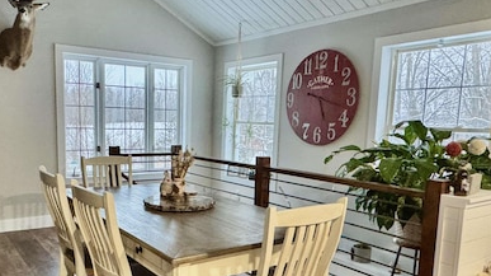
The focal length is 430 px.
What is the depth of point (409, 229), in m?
2.92
